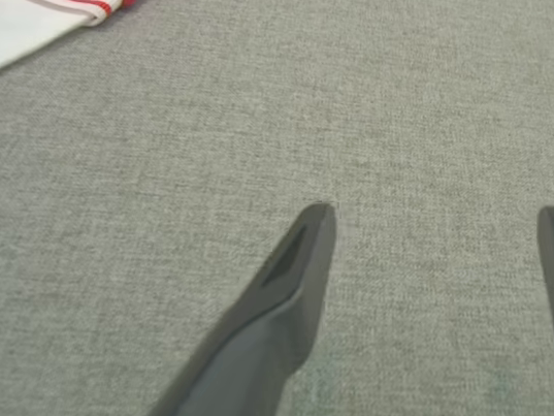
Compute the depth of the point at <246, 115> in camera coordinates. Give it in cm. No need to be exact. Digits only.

19

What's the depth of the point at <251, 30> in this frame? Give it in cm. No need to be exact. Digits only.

22

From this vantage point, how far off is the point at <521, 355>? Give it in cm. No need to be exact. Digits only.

13

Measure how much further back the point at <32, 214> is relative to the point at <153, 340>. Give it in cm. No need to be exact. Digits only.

2

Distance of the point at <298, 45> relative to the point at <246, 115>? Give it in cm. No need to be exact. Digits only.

5

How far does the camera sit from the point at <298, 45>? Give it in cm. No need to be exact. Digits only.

21

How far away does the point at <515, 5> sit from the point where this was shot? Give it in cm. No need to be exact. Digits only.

24

